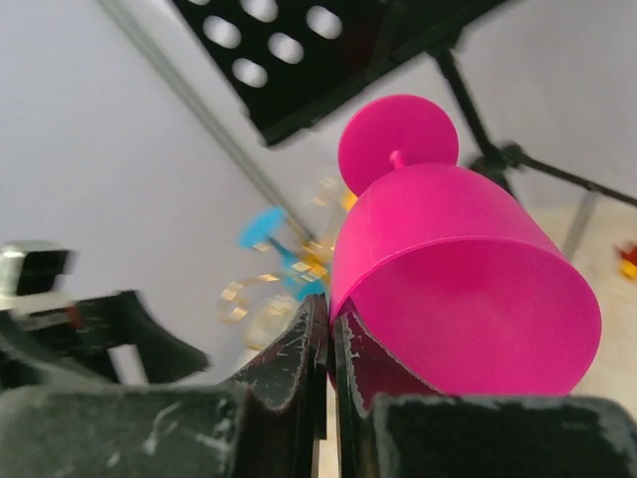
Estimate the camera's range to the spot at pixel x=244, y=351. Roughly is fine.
1.04 metres
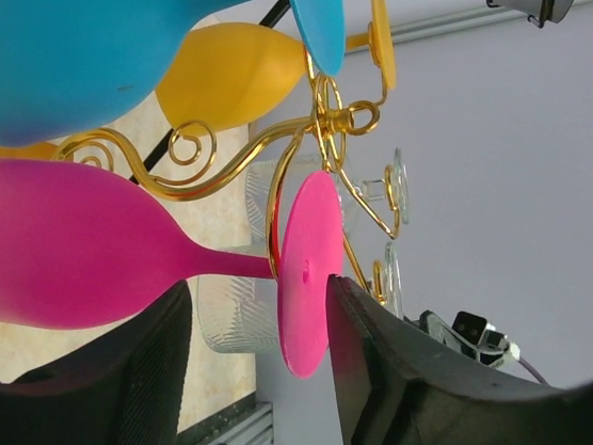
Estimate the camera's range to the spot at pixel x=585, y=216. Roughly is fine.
0.81 metres
